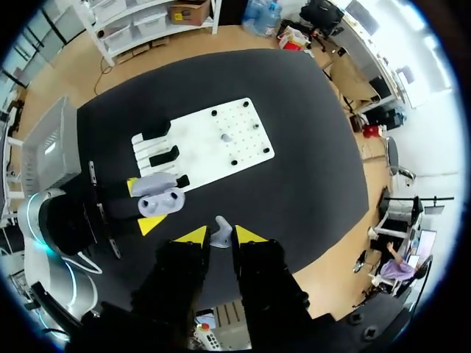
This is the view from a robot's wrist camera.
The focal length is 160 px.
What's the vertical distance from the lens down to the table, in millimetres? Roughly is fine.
332 mm
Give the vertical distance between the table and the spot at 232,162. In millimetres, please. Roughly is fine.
16 mm
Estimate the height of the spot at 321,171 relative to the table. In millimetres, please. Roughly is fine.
0 mm
